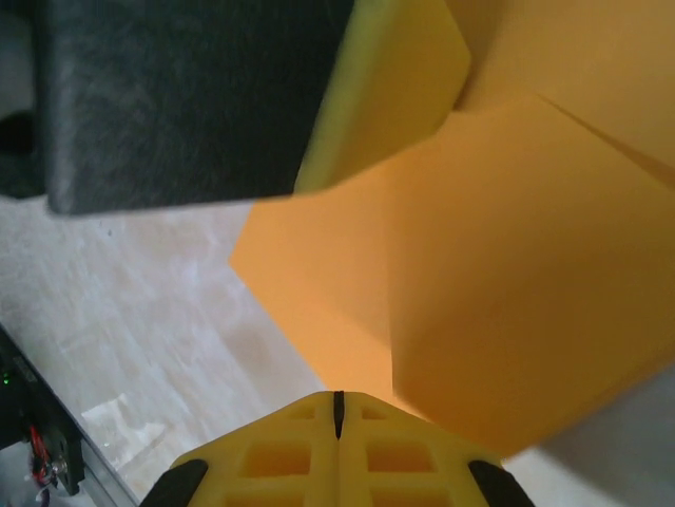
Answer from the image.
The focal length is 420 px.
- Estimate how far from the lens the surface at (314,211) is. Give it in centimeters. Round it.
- approximately 12 centimeters
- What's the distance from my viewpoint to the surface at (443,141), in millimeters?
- approximately 90 millimeters
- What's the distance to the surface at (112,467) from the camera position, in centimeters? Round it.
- approximately 28 centimeters
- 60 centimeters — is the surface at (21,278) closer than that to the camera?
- yes
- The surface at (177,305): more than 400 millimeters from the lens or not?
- no
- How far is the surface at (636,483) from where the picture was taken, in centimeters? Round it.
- approximately 8 centimeters
